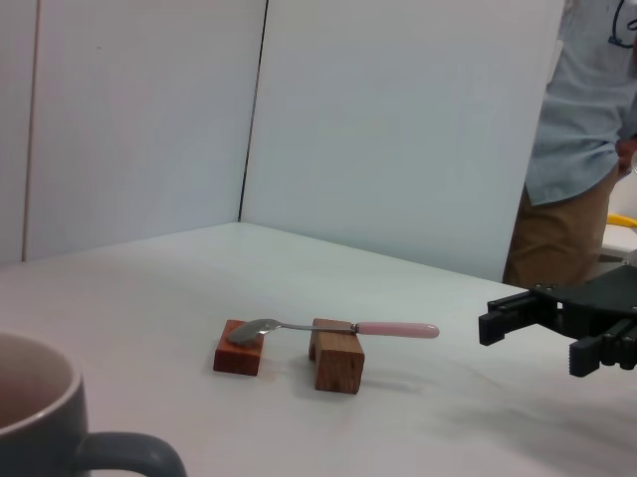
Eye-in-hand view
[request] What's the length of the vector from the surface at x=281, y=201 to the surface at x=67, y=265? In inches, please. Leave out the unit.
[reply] 15.9
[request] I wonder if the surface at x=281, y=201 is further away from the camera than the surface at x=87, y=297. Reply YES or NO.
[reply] YES.
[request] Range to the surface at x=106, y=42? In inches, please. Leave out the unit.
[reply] 24.3
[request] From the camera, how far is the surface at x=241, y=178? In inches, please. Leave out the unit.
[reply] 37.3
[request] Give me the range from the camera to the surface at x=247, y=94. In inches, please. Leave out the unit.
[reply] 35.5
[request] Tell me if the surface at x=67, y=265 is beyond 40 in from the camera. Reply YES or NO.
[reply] NO.
